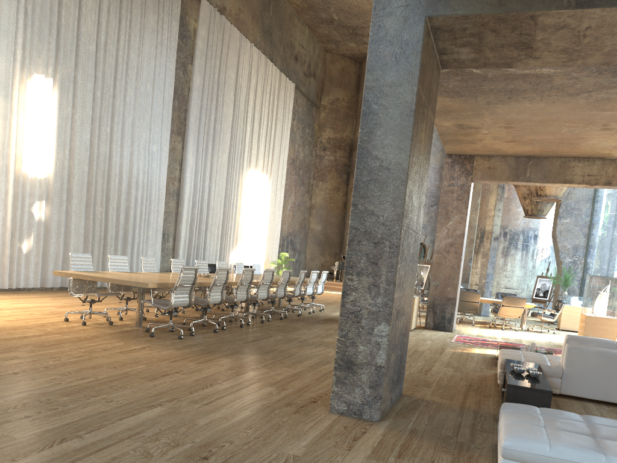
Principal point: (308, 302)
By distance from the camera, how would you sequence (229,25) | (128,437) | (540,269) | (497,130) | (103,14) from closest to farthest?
(128,437), (497,130), (103,14), (229,25), (540,269)

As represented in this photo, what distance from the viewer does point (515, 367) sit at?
208 inches

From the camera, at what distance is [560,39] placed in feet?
14.1

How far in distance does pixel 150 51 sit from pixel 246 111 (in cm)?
549

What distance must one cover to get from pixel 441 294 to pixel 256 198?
36.0 feet

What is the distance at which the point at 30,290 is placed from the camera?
37.3ft

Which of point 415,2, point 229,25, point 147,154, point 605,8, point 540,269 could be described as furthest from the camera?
point 540,269

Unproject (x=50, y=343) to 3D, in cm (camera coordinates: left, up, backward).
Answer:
(301, -48, -618)

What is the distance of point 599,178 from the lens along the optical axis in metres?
10.6

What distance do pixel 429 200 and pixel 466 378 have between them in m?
20.2

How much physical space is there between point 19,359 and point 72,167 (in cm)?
779

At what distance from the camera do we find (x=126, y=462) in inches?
122

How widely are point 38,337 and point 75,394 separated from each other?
257 cm

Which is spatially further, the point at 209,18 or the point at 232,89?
the point at 232,89

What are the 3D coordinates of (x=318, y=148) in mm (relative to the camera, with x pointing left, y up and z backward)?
(-502, 7837, -26763)

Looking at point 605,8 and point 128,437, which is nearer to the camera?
point 128,437

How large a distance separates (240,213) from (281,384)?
588 inches

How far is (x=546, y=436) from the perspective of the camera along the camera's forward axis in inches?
127

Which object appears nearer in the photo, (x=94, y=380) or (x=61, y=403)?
(x=61, y=403)

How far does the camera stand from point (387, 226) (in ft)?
14.2

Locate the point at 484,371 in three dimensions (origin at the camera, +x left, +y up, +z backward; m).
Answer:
(-2.41, -0.94, -7.26)

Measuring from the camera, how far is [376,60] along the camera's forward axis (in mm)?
4290

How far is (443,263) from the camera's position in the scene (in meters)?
11.7
